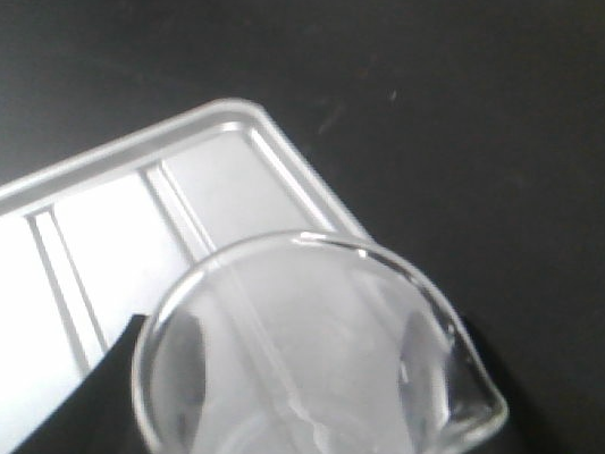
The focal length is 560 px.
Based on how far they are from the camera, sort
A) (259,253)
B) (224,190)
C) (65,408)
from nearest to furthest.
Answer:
(65,408)
(259,253)
(224,190)

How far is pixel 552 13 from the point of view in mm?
304

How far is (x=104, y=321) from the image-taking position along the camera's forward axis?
208mm

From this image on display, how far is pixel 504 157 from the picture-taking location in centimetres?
24.6

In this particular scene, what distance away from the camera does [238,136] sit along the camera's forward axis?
0.836ft

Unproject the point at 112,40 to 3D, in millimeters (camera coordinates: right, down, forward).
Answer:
(-101, -100, 300)

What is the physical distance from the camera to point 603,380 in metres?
0.19

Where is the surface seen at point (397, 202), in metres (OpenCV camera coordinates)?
(0.039, -0.010, 0.232)

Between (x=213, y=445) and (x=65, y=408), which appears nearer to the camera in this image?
(x=65, y=408)

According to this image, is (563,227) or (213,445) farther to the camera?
(563,227)

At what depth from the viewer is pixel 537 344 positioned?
0.20 m

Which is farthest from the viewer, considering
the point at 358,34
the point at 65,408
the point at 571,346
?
the point at 358,34

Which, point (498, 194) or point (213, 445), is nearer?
point (213, 445)

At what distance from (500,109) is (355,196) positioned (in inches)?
3.46

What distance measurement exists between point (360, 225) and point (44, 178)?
130 millimetres

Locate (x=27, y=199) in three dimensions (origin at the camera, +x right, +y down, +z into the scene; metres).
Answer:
(-0.110, -0.011, 0.228)

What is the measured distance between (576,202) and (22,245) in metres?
0.22

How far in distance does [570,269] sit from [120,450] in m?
0.18

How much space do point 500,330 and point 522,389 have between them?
0.12 meters

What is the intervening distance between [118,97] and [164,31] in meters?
0.05

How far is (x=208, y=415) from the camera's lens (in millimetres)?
124

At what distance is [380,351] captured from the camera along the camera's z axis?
0.12 meters

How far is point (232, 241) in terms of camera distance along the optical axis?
0.23 meters
